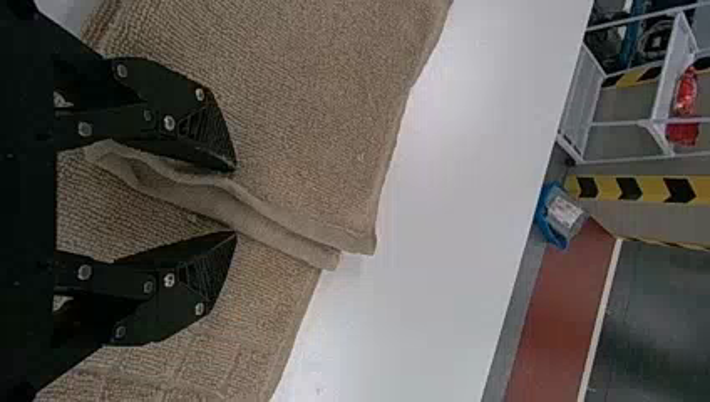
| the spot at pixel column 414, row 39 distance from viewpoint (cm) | 26 |
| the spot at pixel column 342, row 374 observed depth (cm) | 26 |
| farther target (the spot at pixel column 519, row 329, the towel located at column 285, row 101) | spot at pixel column 519, row 329 |
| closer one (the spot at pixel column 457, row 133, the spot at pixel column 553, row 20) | spot at pixel column 457, row 133 |
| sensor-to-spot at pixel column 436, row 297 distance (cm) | 31 |
